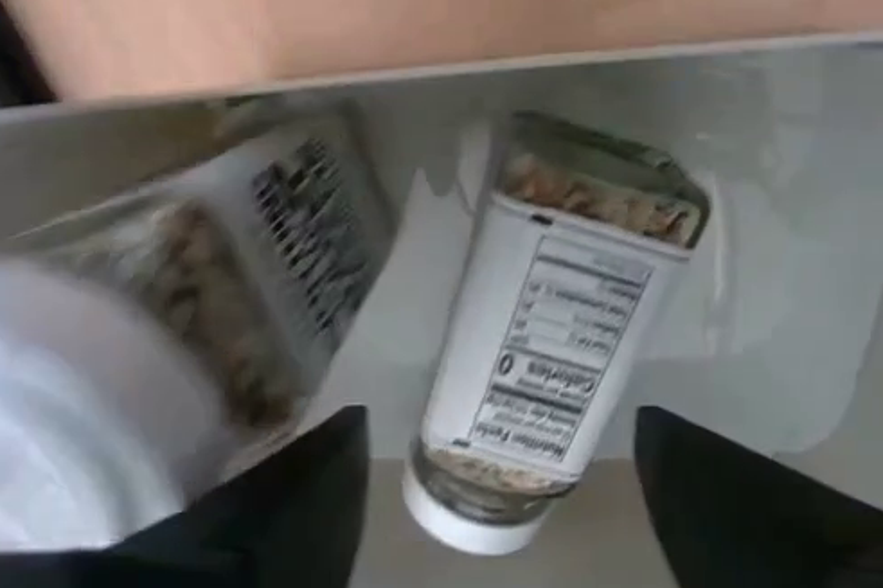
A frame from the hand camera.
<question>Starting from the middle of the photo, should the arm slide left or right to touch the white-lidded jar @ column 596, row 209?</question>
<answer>right</answer>
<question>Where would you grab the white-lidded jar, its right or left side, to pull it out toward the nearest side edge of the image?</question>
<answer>right</answer>
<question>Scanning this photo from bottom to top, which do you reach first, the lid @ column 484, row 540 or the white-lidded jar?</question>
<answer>the lid</answer>
